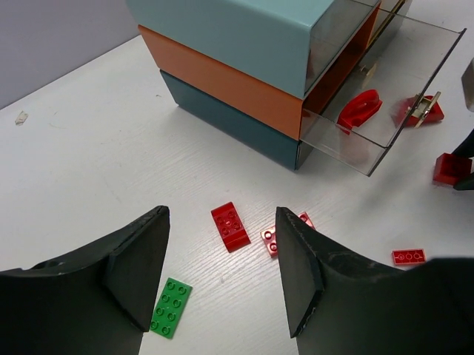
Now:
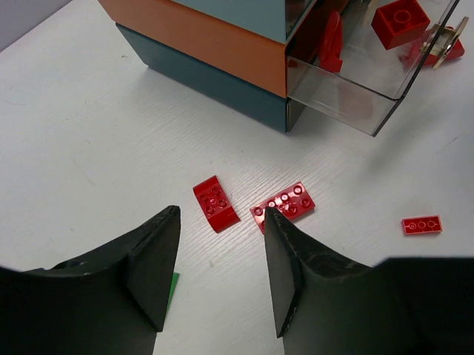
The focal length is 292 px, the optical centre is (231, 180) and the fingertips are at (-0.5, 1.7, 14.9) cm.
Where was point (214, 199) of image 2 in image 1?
[229, 221]
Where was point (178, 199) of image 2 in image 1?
[196, 220]
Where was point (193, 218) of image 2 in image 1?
[209, 238]
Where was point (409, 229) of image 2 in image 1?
[398, 260]
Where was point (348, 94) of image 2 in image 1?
[349, 141]
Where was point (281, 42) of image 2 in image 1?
[300, 98]
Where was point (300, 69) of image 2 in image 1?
[311, 119]
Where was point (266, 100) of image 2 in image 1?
[281, 141]
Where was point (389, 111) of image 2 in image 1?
[381, 156]
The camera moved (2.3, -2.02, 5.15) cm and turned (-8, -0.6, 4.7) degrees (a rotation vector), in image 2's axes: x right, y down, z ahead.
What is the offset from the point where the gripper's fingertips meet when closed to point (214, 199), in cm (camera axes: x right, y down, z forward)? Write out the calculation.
Same point in image 1: (229, 221)
Lens distortion: small
Without the rotation = (229, 221) rotated by (8, 0.6, -4.7) degrees = (234, 180)
Shift in x = 234 - 214 = 20 px
Pixels from centre = 234 - 231 = 3 px
Depth = (focal length · move right - pixels from centre · move ahead) / shift = (292 · 2.3 - 3 · 5.15) / 20 = (671.6 - 15.45) / 20 = 656.15 / 20 = 32.8 cm
Right of the camera = (x - centre x) · depth / focal length = (214 - 231) · 32.8 / 292 = -1.9 cm
Down from the camera = (y - centre y) · depth / focal length = (199 - 180) · 32.8 / 292 = 2.1 cm
From the fingertips = (right, down, depth) - fingertips = (-1.9, 2.1, 32.8) - (-0.5, 1.7, 14.9) = (-1.4, 0.4, 17.9) cm
Between the fingers? no
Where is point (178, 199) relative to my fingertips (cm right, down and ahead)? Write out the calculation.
Same point in image 1: (196, 220)
Lens distortion: small
Without the rotation = (196, 220) rotated by (8, 0.6, -4.7) degrees = (201, 182)
Shift in x = 201 - 178 = 23 px
Pixels from centre = 201 - 231 = -30 px
Depth = (focal length · move right - pixels from centre · move ahead) / shift = (292 · 2.3 - (-30) · 5.15) / 23 = (671.6 - (-154.5)) / 23 = 826.1 / 23 = 35.9 cm
Right of the camera = (x - centre x) · depth / focal length = (178 - 231) · 35.9 / 292 = -6.5 cm
Down from the camera = (y - centre y) · depth / focal length = (199 - 180) · 35.9 / 292 = 2.3 cm
From the fingertips = (right, down, depth) - fingertips = (-6.5, 2.3, 35.9) - (-0.5, 1.7, 14.9) = (-6.0, 0.6, 21.0) cm
Between the fingers? no
